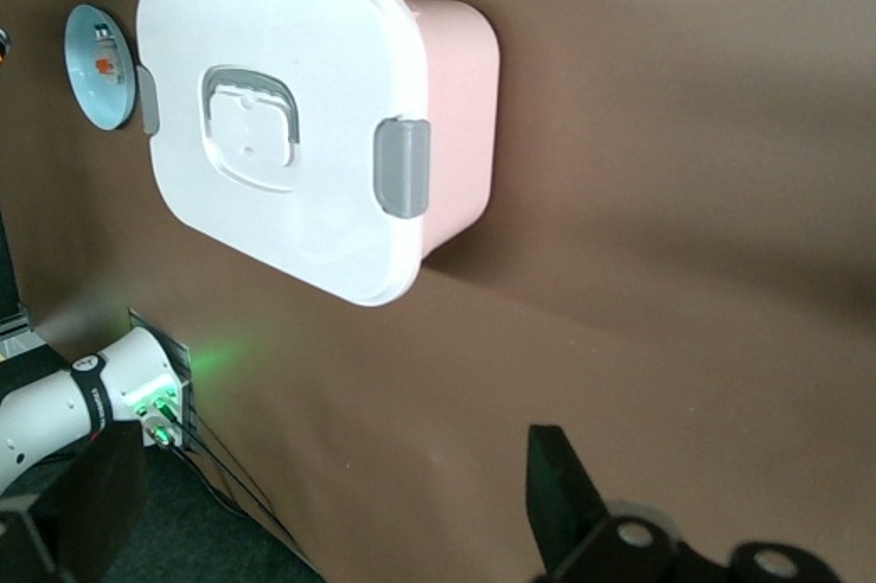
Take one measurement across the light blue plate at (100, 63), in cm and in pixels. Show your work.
Actual size: about 18.0 cm
Edges: (85, 5), (115, 126)
Apparent size = sqrt((115 - 85)^2 + (126 - 5)^2) = 125 px
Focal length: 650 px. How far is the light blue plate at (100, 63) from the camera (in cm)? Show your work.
Distance from the camera = focal length * actual size / apparent size = 650 * 18.0 / 125 = 93.6 cm
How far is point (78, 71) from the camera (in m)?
1.004
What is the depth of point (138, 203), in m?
1.020
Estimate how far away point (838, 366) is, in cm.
42.0
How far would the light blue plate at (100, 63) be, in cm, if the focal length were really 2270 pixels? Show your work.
Distance from the camera = focal length * actual size / apparent size = 2270 * 18.0 / 125 = 326.9 cm
